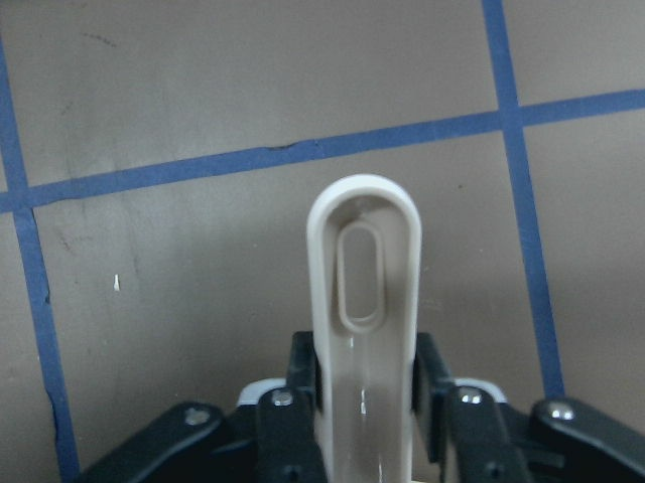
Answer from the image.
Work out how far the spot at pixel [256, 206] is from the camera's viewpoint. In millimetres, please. 227 millimetres
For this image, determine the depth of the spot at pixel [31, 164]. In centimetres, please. 22.7 centimetres
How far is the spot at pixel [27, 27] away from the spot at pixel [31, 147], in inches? 2.3 inches
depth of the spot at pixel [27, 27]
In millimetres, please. 226 millimetres
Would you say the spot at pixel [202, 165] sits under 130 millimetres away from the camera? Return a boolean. false
